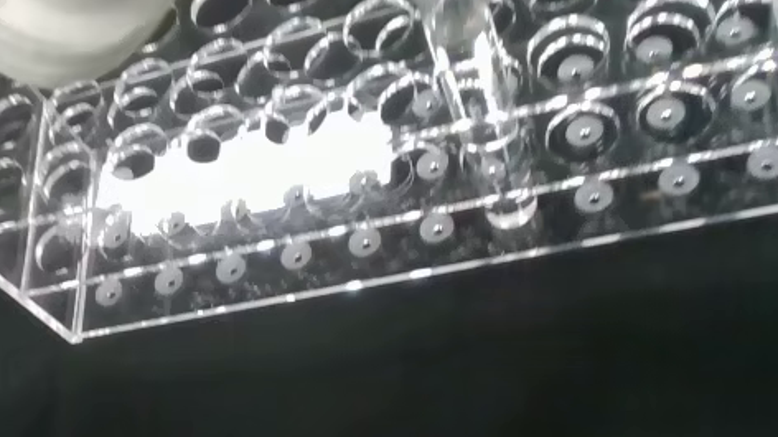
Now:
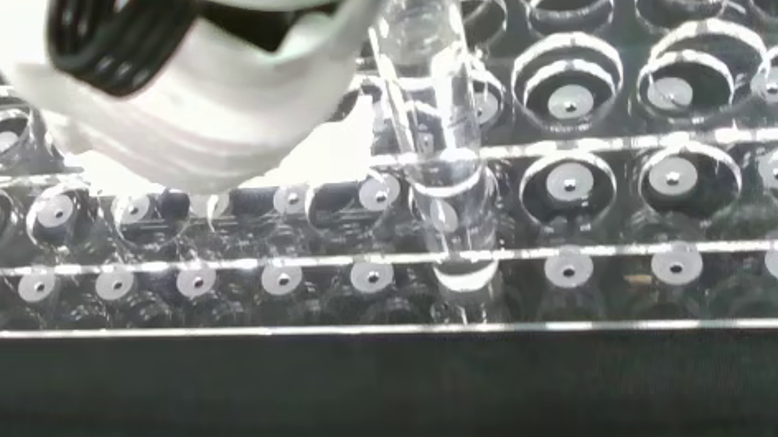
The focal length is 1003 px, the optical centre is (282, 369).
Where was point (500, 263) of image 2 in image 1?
[539, 198]
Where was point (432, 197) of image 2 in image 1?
[481, 153]
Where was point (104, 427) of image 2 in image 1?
[243, 380]
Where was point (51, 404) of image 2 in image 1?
[198, 370]
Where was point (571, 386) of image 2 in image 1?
[609, 287]
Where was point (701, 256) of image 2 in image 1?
[697, 168]
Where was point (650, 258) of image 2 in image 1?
[657, 177]
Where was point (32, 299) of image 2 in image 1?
[167, 292]
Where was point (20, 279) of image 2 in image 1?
[156, 276]
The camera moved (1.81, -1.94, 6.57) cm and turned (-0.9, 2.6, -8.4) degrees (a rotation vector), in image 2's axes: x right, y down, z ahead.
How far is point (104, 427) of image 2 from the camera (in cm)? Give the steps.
Same point in image 1: (243, 380)
Lens distortion: small
Without the rotation = (243, 380) rotated by (0.9, -2.6, 8.4) degrees = (197, 355)
Shift in x = 197 - 104 = 93 px
Pixels from centre = 197 - 282 = -85 px
Depth = (focal length * move right - pixels from centre * move ahead) / shift = (1003 * 1.81 - (-85) * 6.57) / 93 = (1815.43 - (-558.45)) / 93 = 2373.88 / 93 = 25.5 cm
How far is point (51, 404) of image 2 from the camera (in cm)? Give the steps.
Same point in image 1: (198, 370)
Lens distortion: small
Without the rotation = (198, 370) rotated by (0.9, -2.6, 8.4) degrees = (154, 339)
Shift in x = 154 - 51 = 103 px
Pixels from centre = 154 - 282 = -128 px
Depth = (focal length * move right - pixels from centre * move ahead) / shift = (1003 * 1.81 - (-128) * 6.57) / 103 = (1815.43 - (-840.96)) / 103 = 2656.39 / 103 = 25.8 cm
